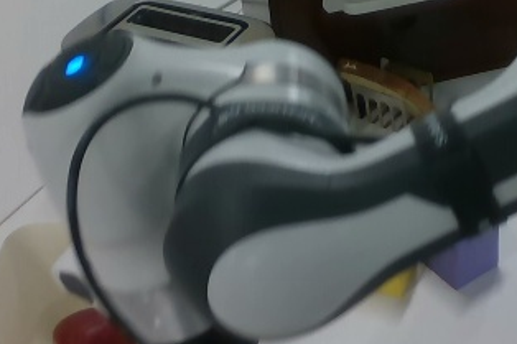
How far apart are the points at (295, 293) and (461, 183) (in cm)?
9.2
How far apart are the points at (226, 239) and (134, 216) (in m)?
0.11
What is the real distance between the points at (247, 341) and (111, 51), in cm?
22.3
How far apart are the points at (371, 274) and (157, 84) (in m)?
0.15
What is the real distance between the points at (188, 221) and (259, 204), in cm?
3.7
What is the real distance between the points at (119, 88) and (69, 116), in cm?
2.9
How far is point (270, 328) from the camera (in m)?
0.48
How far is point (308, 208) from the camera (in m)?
0.46
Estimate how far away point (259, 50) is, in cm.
56.4
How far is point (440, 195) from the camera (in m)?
0.46
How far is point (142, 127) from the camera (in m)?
0.53
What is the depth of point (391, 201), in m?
0.46
